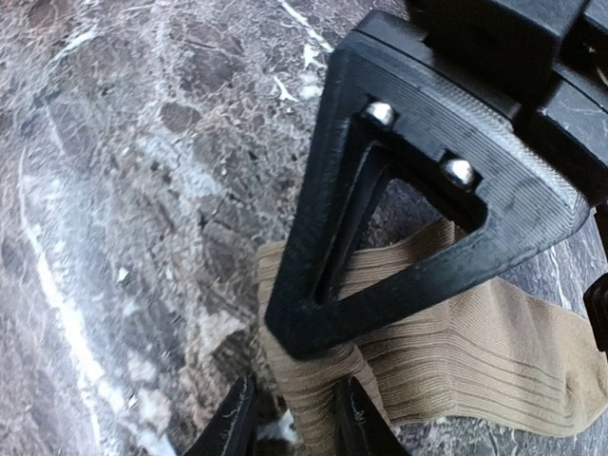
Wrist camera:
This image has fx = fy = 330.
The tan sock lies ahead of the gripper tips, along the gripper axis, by 25 mm.
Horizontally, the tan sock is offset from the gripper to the right.
